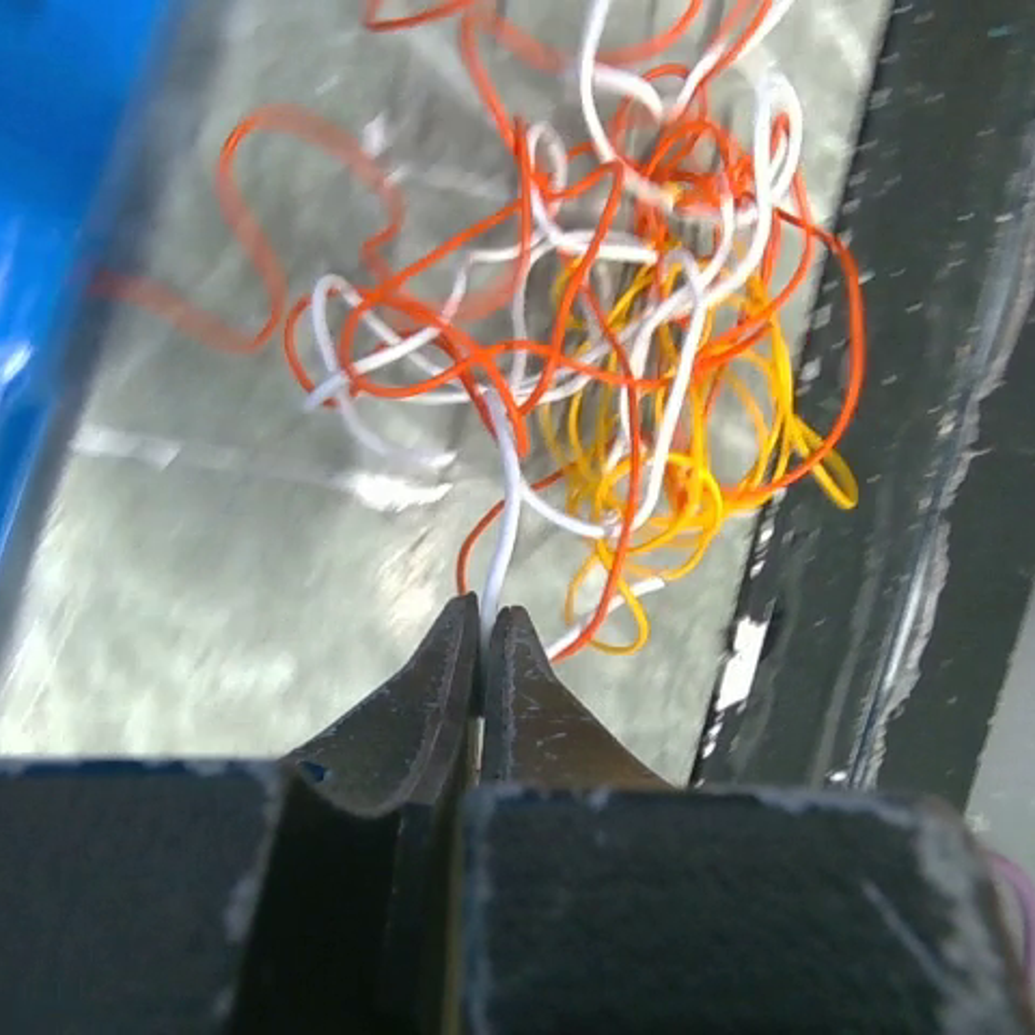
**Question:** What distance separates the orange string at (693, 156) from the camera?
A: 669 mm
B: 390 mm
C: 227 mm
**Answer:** C

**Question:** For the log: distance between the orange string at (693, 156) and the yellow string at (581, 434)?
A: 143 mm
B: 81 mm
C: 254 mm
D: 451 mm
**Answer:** B

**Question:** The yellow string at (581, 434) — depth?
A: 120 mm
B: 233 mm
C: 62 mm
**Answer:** B

